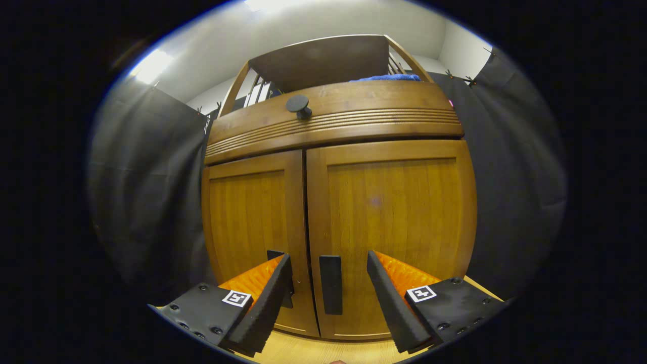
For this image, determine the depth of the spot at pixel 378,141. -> 24.5 centimetres
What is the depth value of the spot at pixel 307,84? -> 71.4 centimetres
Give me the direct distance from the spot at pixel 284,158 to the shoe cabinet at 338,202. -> 12.8 centimetres
